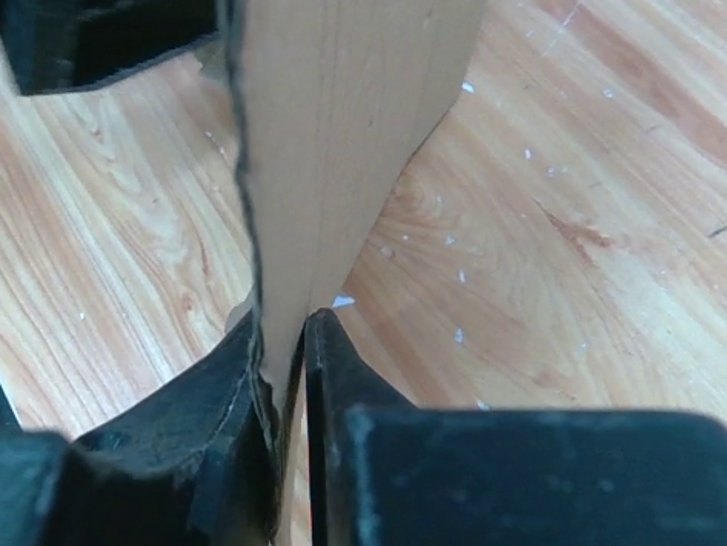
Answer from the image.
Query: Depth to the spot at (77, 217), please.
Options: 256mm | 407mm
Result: 256mm
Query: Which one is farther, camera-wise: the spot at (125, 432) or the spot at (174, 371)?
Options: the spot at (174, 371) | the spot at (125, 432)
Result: the spot at (174, 371)
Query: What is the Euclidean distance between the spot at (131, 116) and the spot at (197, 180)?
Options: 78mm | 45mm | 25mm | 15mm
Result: 45mm
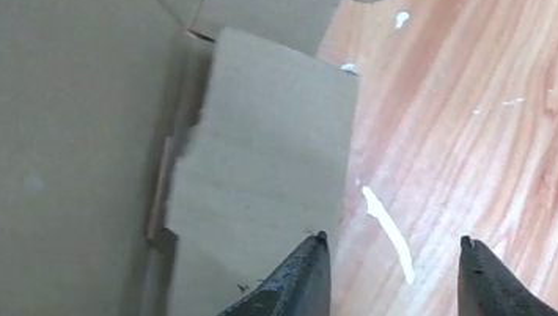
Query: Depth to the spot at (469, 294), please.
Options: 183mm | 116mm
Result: 116mm
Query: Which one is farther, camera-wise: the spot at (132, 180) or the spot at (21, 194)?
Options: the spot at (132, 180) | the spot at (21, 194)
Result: the spot at (132, 180)
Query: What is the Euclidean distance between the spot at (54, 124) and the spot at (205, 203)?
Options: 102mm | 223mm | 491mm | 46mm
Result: 46mm
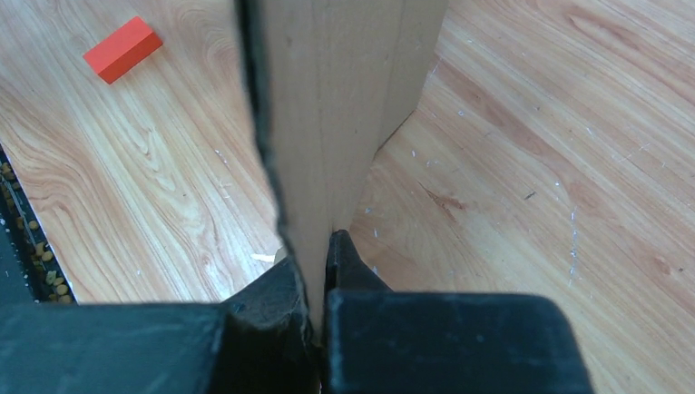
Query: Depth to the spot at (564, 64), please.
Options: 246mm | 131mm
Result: 246mm
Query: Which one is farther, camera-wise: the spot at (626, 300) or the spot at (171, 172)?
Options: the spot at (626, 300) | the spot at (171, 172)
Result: the spot at (171, 172)
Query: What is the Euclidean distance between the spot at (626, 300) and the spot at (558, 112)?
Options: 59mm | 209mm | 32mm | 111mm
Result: 111mm
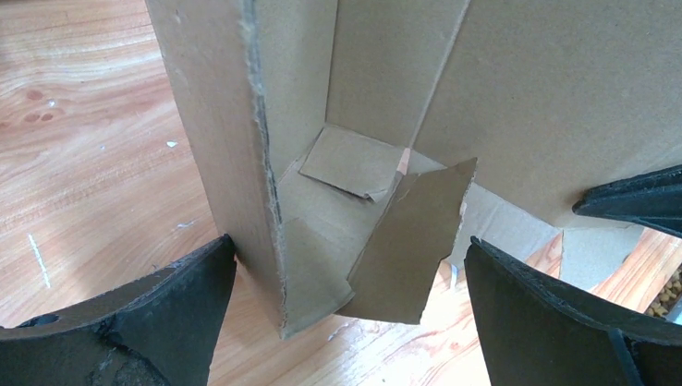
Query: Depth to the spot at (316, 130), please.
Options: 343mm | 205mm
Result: 205mm
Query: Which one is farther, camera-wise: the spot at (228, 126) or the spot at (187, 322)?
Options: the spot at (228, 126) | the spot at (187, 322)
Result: the spot at (187, 322)
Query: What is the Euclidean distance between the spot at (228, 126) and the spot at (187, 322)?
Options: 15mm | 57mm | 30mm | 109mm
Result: 57mm
